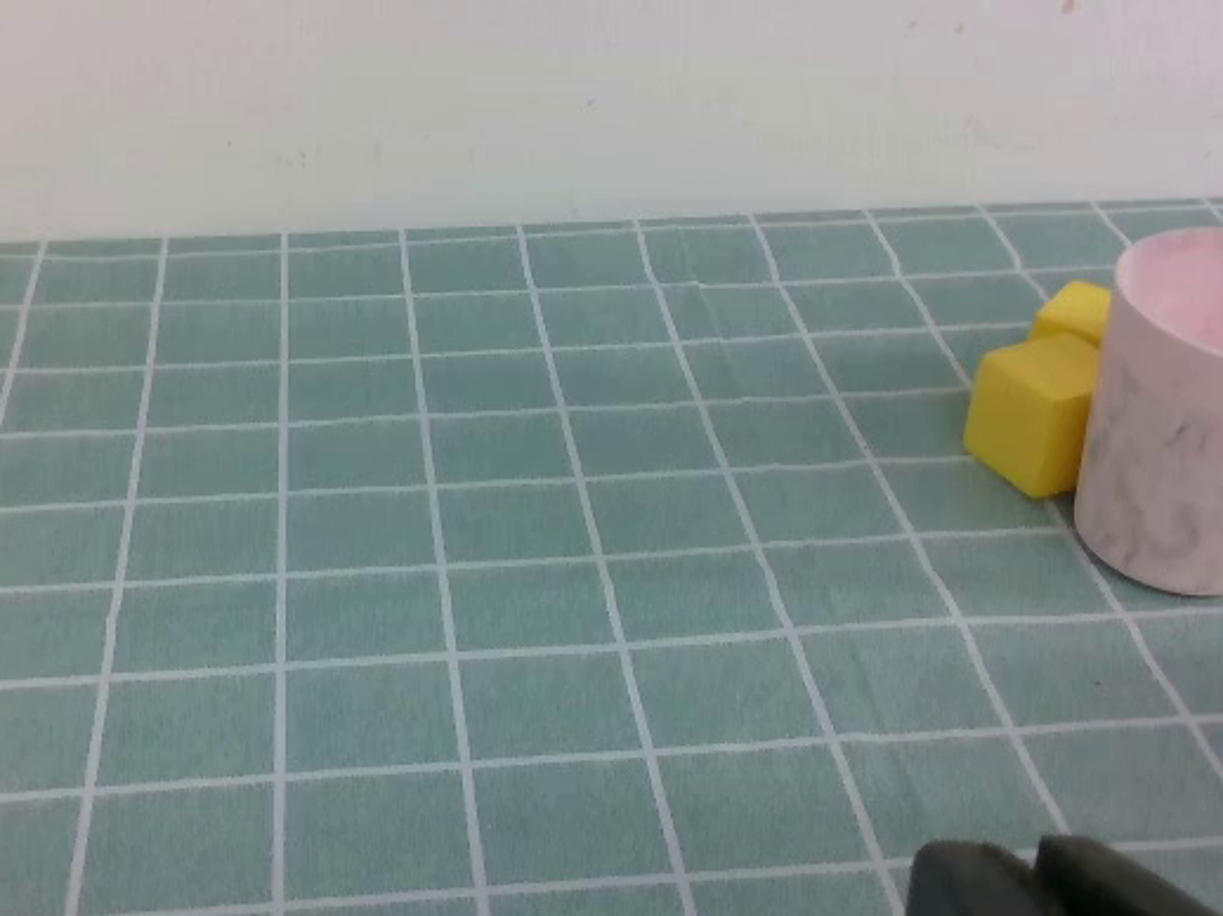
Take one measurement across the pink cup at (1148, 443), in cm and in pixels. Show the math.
Real size ≈ 10.0 cm
Opposite edges: (1148, 237), (1148, 584)
Size in the image = 584 − 237 = 347 px
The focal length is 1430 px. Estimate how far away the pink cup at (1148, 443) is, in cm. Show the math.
Depth = focal length × real size ÷ size in the image = 1430 × 10.0 ÷ 347 = 41.2 cm
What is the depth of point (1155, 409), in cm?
39.2
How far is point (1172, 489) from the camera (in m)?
0.402
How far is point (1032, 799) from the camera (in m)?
0.372
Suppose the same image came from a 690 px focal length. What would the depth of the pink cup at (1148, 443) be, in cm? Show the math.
Depth = focal length × real size ÷ size in the image = 690 × 10.0 ÷ 347 = 19.9 cm
